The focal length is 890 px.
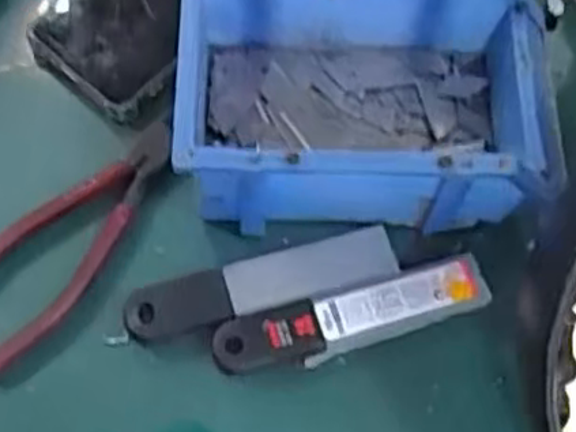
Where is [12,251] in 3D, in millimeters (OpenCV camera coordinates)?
(-136, 17, 430)

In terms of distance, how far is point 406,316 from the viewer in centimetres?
41.3

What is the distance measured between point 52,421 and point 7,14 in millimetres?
231

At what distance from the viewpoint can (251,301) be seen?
41.3cm

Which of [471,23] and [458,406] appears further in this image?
[471,23]

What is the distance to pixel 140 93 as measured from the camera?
1.499 ft

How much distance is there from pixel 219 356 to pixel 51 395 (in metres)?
0.080

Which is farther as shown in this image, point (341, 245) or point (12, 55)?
point (12, 55)

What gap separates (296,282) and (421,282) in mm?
58

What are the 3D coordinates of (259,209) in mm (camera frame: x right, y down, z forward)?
(-14, -3, 418)

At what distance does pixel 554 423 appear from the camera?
0.335 m

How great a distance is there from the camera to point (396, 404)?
402mm

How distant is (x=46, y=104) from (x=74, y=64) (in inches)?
1.01

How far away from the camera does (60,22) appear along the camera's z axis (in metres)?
0.467

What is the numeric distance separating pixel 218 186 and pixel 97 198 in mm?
77

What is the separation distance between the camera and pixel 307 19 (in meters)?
0.461

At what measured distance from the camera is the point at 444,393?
1.324 ft

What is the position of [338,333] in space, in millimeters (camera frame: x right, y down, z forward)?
(23, 53, 405)

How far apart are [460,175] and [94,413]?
194 millimetres

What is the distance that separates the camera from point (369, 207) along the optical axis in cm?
41.9

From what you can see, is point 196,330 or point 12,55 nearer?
point 196,330
